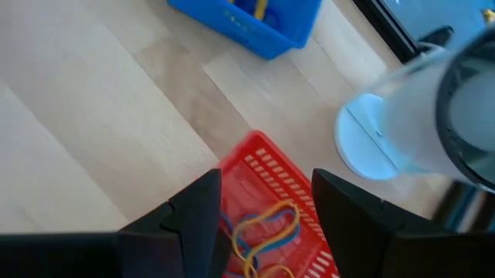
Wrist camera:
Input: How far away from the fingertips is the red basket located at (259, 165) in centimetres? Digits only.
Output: 12.1
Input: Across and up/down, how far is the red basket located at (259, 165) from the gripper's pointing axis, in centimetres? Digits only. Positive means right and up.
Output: [0.1, -4.9]
